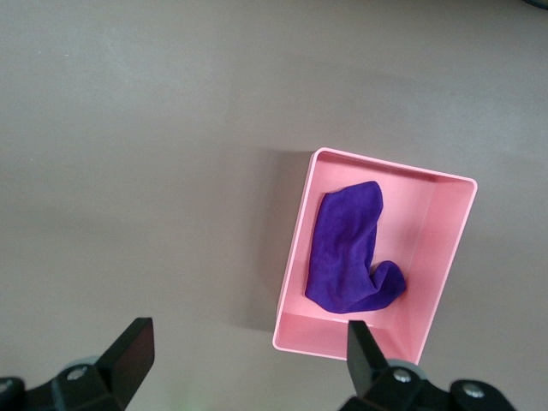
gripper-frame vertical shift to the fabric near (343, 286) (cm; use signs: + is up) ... -12.5
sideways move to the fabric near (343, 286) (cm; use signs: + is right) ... +13.2
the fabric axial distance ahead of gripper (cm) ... 39.6
